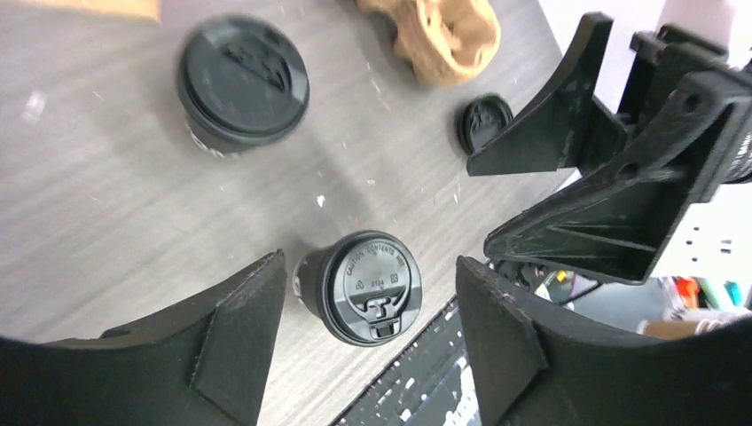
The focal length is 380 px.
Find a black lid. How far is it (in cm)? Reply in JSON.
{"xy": [244, 90], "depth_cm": 25.5}
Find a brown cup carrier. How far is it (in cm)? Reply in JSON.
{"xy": [445, 64], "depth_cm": 40.7}
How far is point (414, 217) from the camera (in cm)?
45.9
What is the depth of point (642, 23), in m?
0.568
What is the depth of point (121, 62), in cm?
32.1
